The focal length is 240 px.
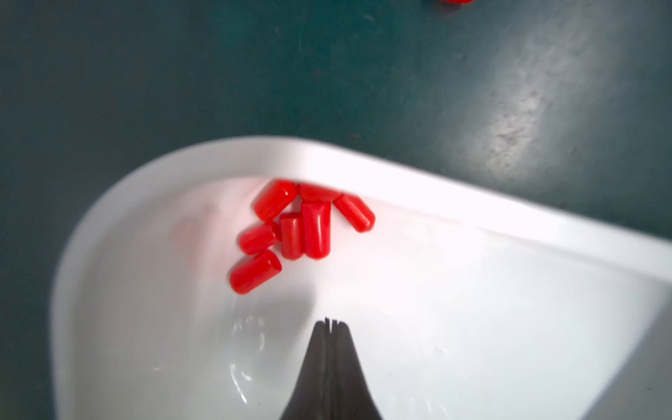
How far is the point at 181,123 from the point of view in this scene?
9.8 cm

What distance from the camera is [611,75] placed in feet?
0.284

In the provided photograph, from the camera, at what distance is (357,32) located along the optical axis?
0.087 meters

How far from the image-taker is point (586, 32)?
0.275 feet

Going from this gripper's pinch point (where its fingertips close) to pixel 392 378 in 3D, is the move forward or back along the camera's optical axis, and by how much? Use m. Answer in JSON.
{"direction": "forward", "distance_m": 0.029}

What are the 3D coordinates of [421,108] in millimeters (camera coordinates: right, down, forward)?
(35, -36, 93)

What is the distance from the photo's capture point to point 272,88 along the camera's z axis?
3.68 inches

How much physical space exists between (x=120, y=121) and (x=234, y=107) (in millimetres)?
50

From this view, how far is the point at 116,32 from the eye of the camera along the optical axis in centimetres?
9.1

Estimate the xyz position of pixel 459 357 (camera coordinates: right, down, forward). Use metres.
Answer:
(0.064, 0.072, 0.119)

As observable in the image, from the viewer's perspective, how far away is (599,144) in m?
0.093

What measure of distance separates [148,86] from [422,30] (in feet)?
0.358

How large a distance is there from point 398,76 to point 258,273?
0.096m

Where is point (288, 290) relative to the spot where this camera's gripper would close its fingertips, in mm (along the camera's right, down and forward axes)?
(-22, -12, 19)

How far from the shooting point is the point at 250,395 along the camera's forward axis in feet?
0.420

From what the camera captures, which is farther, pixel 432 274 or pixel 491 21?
pixel 432 274

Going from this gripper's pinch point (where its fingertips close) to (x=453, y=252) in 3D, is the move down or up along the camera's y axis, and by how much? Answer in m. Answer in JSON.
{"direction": "up", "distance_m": 0.031}

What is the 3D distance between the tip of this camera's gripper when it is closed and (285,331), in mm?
36

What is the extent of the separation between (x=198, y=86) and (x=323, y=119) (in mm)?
52

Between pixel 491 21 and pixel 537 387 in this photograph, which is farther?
pixel 537 387

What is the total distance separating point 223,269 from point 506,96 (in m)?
0.138

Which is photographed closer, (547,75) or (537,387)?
(547,75)

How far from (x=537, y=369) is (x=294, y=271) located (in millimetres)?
131

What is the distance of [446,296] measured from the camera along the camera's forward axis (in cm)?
11.0

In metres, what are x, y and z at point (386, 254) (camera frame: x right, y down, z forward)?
(0.024, 0.021, 0.107)
